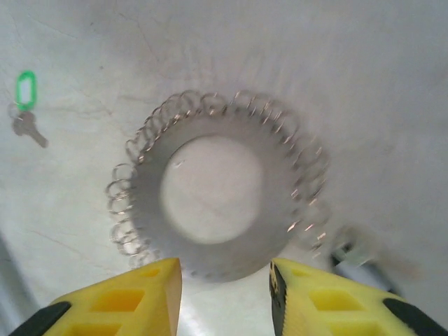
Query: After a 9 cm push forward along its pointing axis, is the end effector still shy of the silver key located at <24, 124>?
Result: yes
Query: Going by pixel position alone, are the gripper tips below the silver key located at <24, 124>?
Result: yes
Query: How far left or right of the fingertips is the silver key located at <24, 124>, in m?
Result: 0.205 m to the left
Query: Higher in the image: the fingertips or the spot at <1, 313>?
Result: the fingertips
